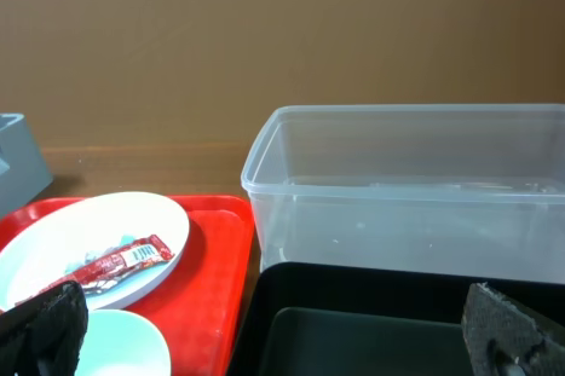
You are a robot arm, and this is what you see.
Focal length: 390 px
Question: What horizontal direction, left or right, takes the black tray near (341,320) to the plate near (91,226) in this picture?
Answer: left

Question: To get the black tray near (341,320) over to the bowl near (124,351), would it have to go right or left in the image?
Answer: left

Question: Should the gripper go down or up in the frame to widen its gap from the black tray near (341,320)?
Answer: up

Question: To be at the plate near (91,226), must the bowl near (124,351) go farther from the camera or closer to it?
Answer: farther

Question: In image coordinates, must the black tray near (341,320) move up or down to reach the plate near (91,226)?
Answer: up

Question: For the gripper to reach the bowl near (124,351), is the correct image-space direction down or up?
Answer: down

